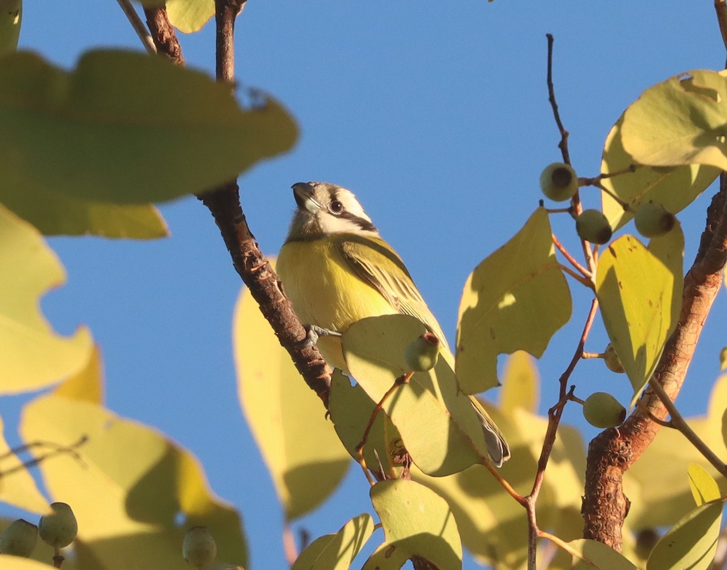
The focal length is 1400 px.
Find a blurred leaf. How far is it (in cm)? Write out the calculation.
Position in the image: (285, 414)
Edges: (239, 297), (317, 504)
Size in the image = √((317 - 239)² + (504 - 297)²) = 221 px
True size ≈ 9.4 cm
Distance from the camera = focal length × true size / size in the image = 1400 × 9.4 / 221 = 59.5 cm
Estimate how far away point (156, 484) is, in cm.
54.3
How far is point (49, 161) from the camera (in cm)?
44.0
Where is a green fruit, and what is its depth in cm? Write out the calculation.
Position in the image: (603, 410)
Edges: (583, 403), (625, 418)
Size in the image = √((625 - 583)² + (418 - 403)²) = 45 px
True size ≈ 1.8 cm
Distance from the camera = focal length × true size / size in the image = 1400 × 1.8 / 45 = 56.0 cm
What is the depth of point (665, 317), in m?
0.525
